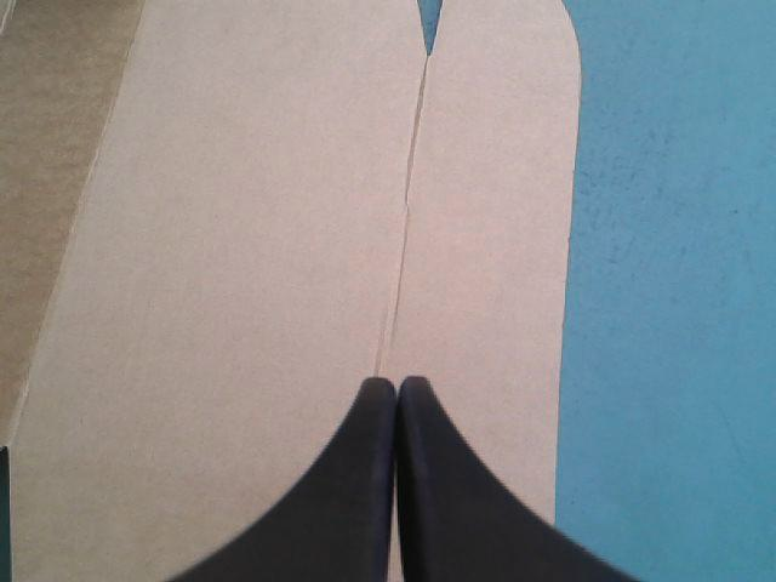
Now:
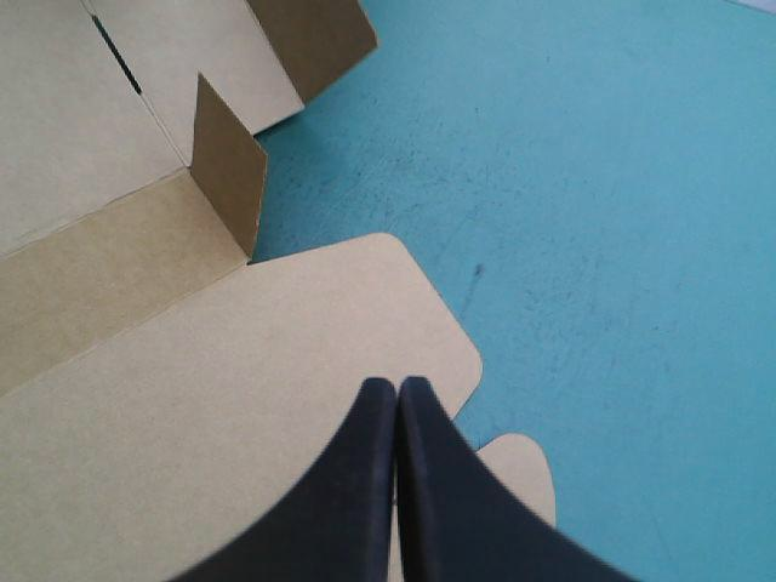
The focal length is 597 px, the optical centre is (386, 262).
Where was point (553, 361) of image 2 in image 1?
[612, 252]
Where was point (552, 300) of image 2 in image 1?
[612, 182]
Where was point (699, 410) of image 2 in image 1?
out of view
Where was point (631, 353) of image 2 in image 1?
[704, 240]
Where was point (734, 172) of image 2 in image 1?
out of view
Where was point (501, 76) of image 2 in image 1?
out of view
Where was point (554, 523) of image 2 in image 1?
[611, 426]
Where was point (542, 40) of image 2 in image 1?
out of view
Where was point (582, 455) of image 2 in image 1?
[644, 354]
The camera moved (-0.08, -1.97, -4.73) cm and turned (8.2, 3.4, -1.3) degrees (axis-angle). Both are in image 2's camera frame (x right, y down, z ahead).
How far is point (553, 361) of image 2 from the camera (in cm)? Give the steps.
In image 1: (612, 252)
Lens distortion: small
Without the rotation = (612, 252) rotated by (-8.2, -3.4, 1.3) degrees = (573, 342)
Disparity in x = 573 - 553 = 20 px
Pixels from centre = 573 - 386 = 187 px
Depth = (focal length * move right - pixels from centre * move ahead) / disparity = (597 * (-0.08) - 187 * (-4.73)) / 20 = (-47.76 - (-884.51)) / 20 = 836.75 / 20 = 41.8 cm
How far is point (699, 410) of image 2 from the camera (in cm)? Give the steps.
In image 1: out of view, so can't triangulate
Depth ≈ 41.4 cm
